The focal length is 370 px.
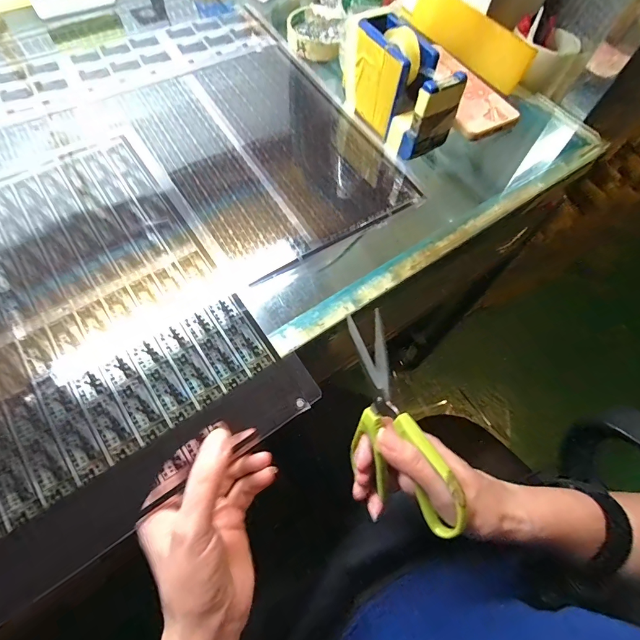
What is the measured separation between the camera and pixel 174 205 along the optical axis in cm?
34.2

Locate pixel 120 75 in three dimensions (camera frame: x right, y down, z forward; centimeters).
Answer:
(-23.4, -28.7, 43.2)

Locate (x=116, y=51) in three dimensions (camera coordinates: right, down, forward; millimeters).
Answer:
(-251, -331, 453)

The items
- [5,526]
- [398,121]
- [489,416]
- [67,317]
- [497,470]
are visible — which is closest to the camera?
[5,526]

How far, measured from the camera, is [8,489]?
9.34 inches

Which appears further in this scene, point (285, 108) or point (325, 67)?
point (325, 67)

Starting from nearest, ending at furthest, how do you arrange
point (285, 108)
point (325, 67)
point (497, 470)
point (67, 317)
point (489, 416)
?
point (67, 317)
point (285, 108)
point (325, 67)
point (497, 470)
point (489, 416)

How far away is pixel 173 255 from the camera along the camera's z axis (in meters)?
0.318

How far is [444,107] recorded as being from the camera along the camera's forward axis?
346mm

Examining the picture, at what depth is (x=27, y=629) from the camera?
0.759 feet

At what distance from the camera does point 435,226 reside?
0.655 m

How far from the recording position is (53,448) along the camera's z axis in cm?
24.7

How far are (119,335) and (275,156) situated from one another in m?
0.233

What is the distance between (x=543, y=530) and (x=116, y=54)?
649 millimetres

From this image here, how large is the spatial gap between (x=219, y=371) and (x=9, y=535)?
0.518ft

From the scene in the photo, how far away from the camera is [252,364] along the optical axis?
0.283 meters

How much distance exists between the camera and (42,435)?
0.820 feet

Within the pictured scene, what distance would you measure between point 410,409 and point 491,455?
514 mm

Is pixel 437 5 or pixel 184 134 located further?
pixel 437 5

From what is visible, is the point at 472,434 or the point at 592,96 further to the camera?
the point at 472,434

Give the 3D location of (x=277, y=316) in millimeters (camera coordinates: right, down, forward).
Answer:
(-35, -3, 303)

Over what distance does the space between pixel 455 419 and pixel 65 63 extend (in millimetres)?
712

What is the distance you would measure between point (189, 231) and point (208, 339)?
0.107 metres
